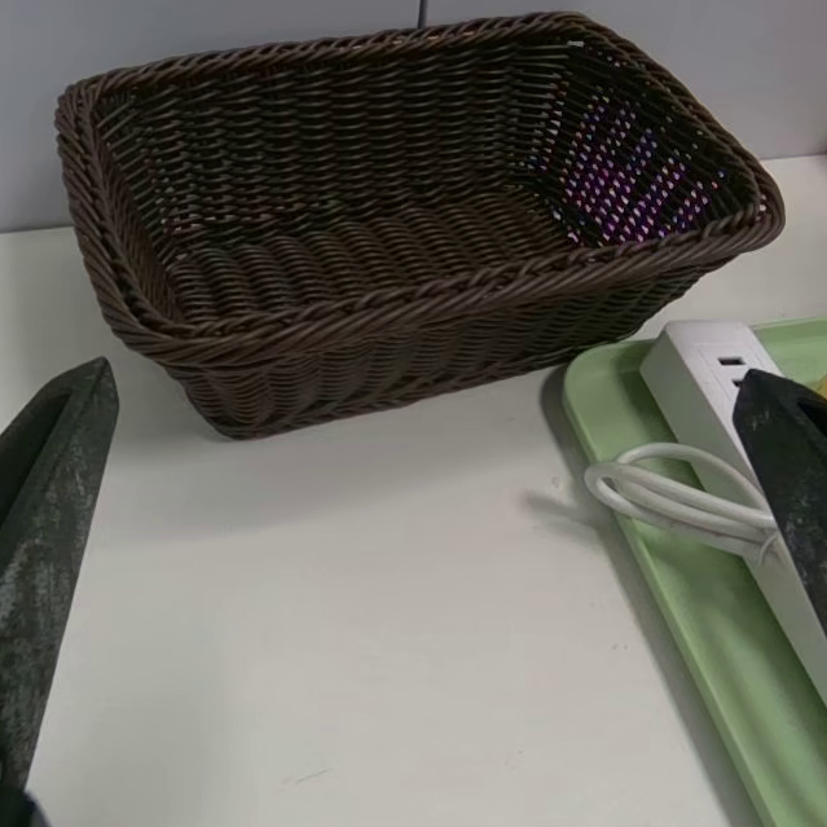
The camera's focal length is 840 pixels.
Is there more horizontal room between the power strip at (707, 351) and the left edge of the photo than between it and the right edge? -> Yes.
Which way, left or right, is the correct direction to pan the camera to centre the power strip? -> Right.
